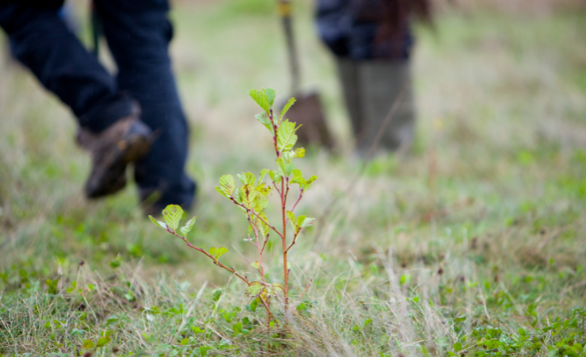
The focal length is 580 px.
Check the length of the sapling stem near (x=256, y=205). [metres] about 0.397 metres
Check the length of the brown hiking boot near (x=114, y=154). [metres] about 0.234 metres
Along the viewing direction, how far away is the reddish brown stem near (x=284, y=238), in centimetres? about 97.7 centimetres
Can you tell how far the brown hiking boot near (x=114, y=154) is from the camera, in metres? about 1.423 metres
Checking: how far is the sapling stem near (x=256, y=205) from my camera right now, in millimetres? about 955 millimetres
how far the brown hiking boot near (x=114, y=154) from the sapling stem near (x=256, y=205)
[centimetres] about 60.9 centimetres
